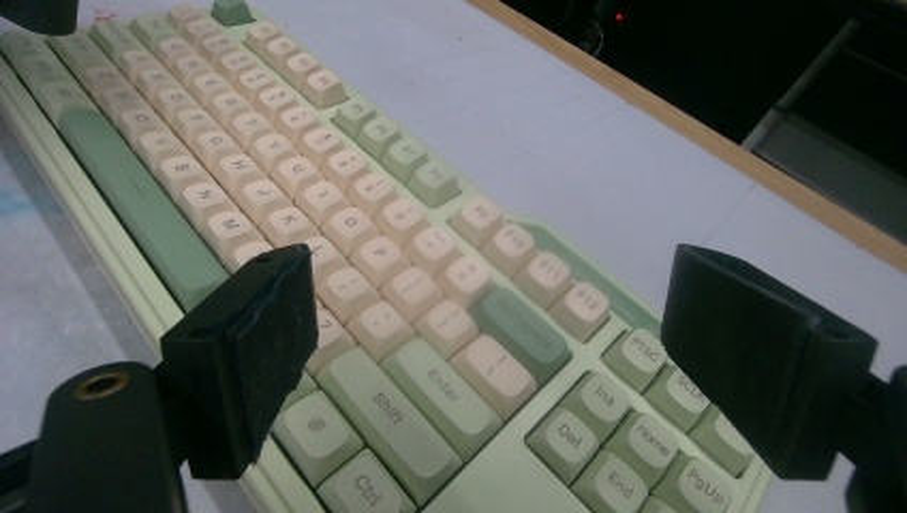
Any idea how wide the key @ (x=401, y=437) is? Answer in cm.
Probably around 1.6 cm.
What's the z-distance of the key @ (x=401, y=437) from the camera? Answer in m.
0.135 m or so.
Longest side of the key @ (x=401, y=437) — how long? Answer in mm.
My estimate is 48 mm.
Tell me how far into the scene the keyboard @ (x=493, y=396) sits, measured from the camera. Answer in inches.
6.0 in.
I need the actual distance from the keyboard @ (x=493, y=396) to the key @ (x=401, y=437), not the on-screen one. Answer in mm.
Looks like 33 mm.
